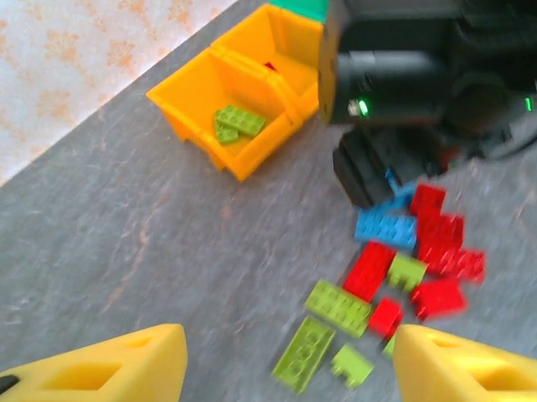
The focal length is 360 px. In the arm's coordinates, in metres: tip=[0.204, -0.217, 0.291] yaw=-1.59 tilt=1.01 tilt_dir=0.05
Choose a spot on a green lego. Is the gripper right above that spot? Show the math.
Green lego: at (298, 365)
Where the gripper would land: (328, 401)
Gap right in the image ≈ -0.027 m
Gap up in the image ≈ 0.029 m
Image right, in the arm's axes = (cos(yaw), sin(yaw)) = (cos(-1.59), sin(-1.59)) = (-0.019, -1.000)
Image up, in the arm's axes = (-sin(yaw), cos(yaw)) = (1.000, -0.019)
Move = gap right × image right + gap up × image up = -0.027 × (-0.019, -1.000) + 0.029 × (1.000, -0.019) = (0.030, 0.026) m
New position = tip + move = (0.204, -0.217) + (0.030, 0.026) = (0.234, -0.191) m
Distance to move = √(0.030² + 0.026²) = 0.040 m
Lined up (within 0.02 m)? 0.040 ≥ 0.02, so no
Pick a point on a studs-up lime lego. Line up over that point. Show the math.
Studs-up lime lego: at (349, 365)
Where the gripper would land: (328, 401)
Gap right in the image ≈ 0.021 m
Gap up in the image ≈ 0.026 m
Image right, in the arm's axes = (cos(yaw), sin(yaw)) = (cos(-1.59), sin(-1.59)) = (-0.019, -1.000)
Image up, in the arm's axes = (-sin(yaw), cos(yaw)) = (1.000, -0.019)
Move = gap right × image right + gap up × image up = 0.021 × (-0.019, -1.000) + 0.026 × (1.000, -0.019) = (0.026, -0.021) m
New position = tip + move = (0.204, -0.217) + (0.026, -0.021) = (0.230, -0.238) m
Distance to move = √(0.026² + (-0.021)²) = 0.033 m
Already lined up (within 0.02 m)? 0.033 ≥ 0.02, so no
